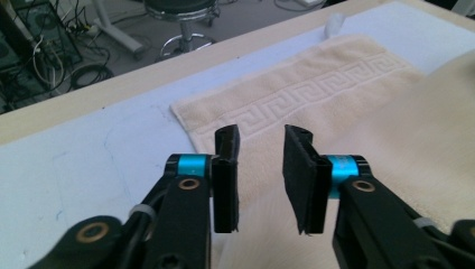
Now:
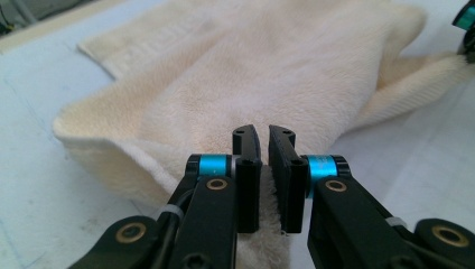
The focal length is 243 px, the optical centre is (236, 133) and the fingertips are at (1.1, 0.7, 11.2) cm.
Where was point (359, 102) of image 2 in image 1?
out of view
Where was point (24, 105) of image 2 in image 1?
[119, 180]
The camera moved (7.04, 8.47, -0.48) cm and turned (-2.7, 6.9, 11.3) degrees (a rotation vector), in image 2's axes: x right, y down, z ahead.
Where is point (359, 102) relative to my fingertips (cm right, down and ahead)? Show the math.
Same point in image 1: out of view, so can't triangulate
Depth by eye ≈ 18.0 cm
Right of the camera = (x - centre x) * depth / focal length = (359 - 236) * 18.0 / 243 = 9.1 cm
Down from the camera = (y - centre y) * depth / focal length = (102 - 133) * 18.0 / 243 = -2.3 cm
Offset = (right, down, depth) - fingertips = (9.1, -2.3, 18.0) - (1.1, 0.7, 11.2) = (8.0, -3.0, 6.8) cm
Between the fingers? no
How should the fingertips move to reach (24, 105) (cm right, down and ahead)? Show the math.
Same point in image 1: (119, 180)
Lens distortion: small
With the camera's turn undone = (119, 180) rotated by (2.7, -6.9, -11.3) degrees = (94, 197)
Disparity in y = 197 - 105 = 92 px
Pixels from centre = 197 - 133 = 64 px
Depth = (focal length * move down - pixels from centre * move ahead) / disparity = (243 * 8.47 - 64 * (-0.48)) / 92 = (2058.21 - (-30.72)) / 92 = 2088.93 / 92 = 22.7 cm
Right of the camera ≈ -20.0 cm
Down from the camera ≈ -2.6 cm
Offset = (right, down, depth) - fingertips = (-20.0, -2.6, 22.7) - (1.1, 0.7, 11.2) = (-21.1, -3.3, 11.5) cm
Between the fingers? no
